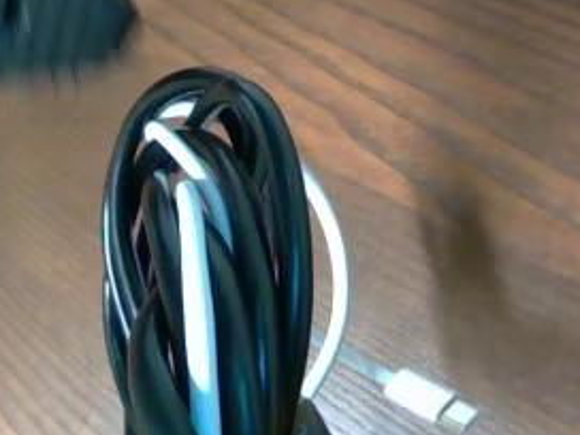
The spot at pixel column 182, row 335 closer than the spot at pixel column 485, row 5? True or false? True.
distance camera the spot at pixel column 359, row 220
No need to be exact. ~27 centimeters.
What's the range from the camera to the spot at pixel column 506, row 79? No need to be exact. ~26 centimeters.
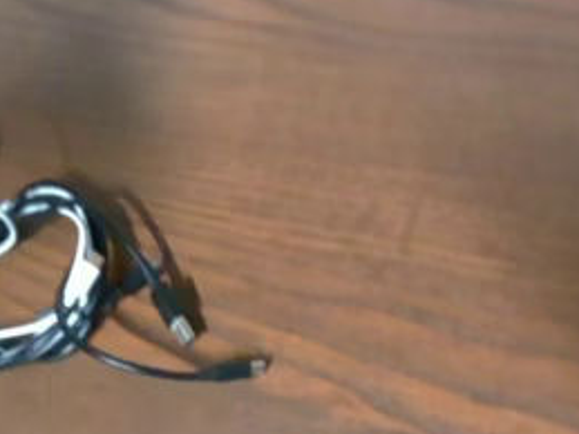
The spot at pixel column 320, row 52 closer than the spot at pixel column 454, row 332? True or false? False.
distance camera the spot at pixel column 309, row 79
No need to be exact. ~42 centimeters.
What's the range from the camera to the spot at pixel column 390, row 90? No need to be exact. ~40 centimeters.
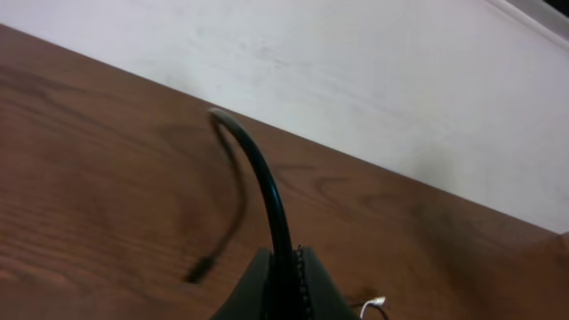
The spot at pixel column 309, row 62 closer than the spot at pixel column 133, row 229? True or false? False.
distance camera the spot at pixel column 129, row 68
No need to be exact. ~51 centimeters.
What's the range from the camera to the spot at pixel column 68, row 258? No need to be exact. ~33 centimeters.
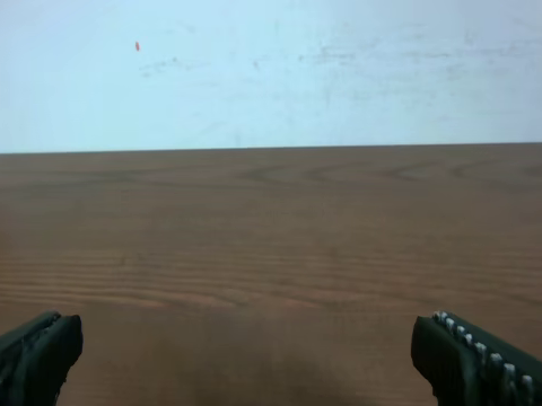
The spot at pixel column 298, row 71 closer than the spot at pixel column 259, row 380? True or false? False.
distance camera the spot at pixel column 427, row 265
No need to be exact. ~36 centimeters.
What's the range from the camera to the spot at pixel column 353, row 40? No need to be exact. ~54 centimeters.
